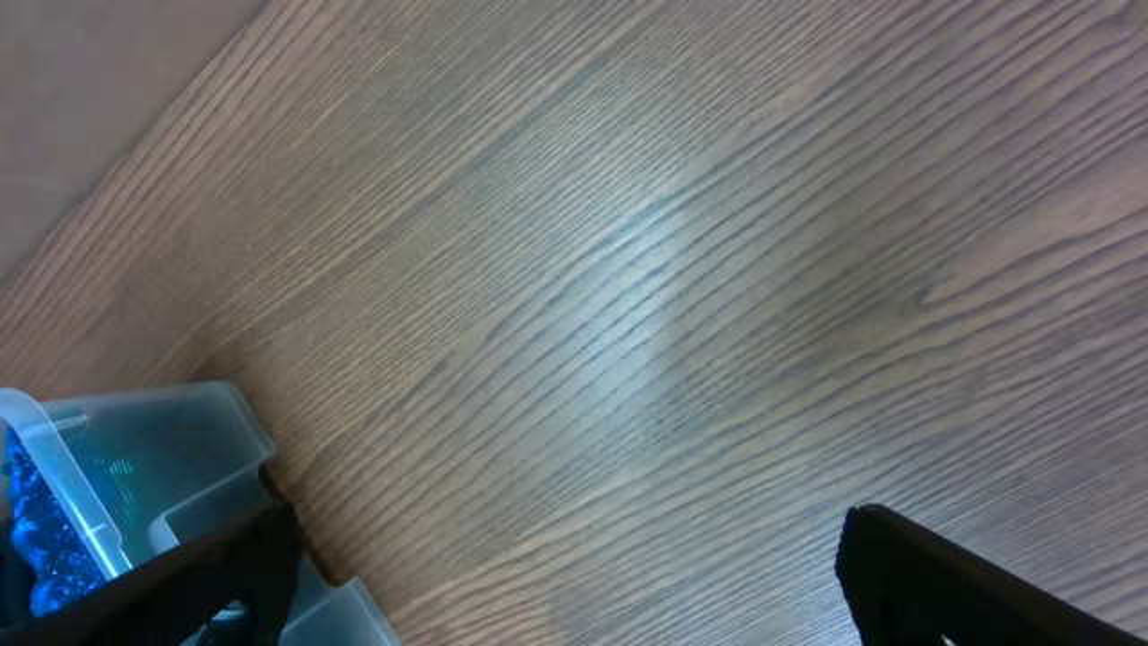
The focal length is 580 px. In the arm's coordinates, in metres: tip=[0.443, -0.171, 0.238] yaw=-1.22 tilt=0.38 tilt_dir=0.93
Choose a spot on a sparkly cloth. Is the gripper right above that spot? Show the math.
Sparkly cloth: at (45, 539)
Spot straight below the gripper: (663, 335)
Gap right in the image ≈ -0.311 m
Gap up in the image ≈ -0.105 m
Image right, in the arm's axes = (cos(yaw), sin(yaw)) = (cos(-1.22), sin(-1.22)) = (0.344, -0.939)
Image up, in the arm's axes = (-sin(yaw), cos(yaw)) = (0.939, 0.344)
Move = gap right * image right + gap up * image up = -0.311 * (0.344, -0.939) + (-0.105) * (0.939, 0.344) = (-0.206, 0.256) m
Target = tip + move = (0.443, -0.171) + (-0.206, 0.256) = (0.237, 0.085) m
Distance to move = sqrt((-0.206)^2 + 0.256^2) = 0.329 m
Lined up (within 0.02 m)? 0.329 >= 0.02, so no
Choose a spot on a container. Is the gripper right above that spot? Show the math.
Container: at (149, 456)
Spot straight below the gripper: (663, 335)
Gap right in the image ≈ -0.285 m
Gap up in the image ≈ -0.071 m
Image right, in the arm's axes = (cos(yaw), sin(yaw)) = (cos(-1.22), sin(-1.22)) = (0.344, -0.939)
Image up, in the arm's axes = (-sin(yaw), cos(yaw)) = (0.939, 0.344)
Move = gap right * image right + gap up * image up = -0.285 * (0.344, -0.939) + (-0.071) * (0.939, 0.344) = (-0.165, 0.243) m
Target = tip + move = (0.443, -0.171) + (-0.165, 0.243) = (0.278, 0.072) m
Distance to move = sqrt((-0.165)^2 + 0.243^2) = 0.294 m
Lined up (within 0.02 m)? 0.294 >= 0.02, so no
